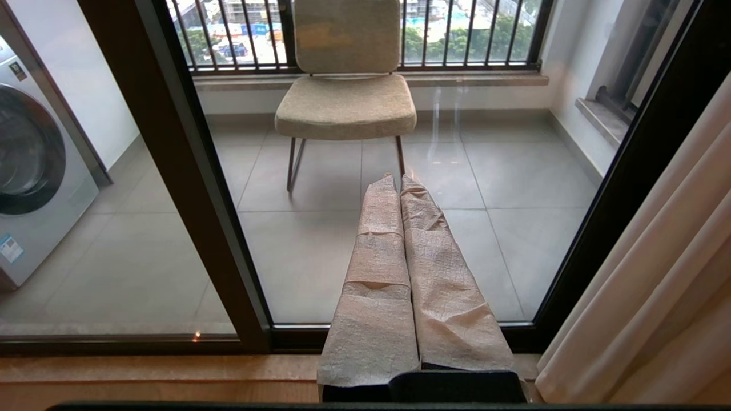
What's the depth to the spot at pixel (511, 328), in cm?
108 centimetres.
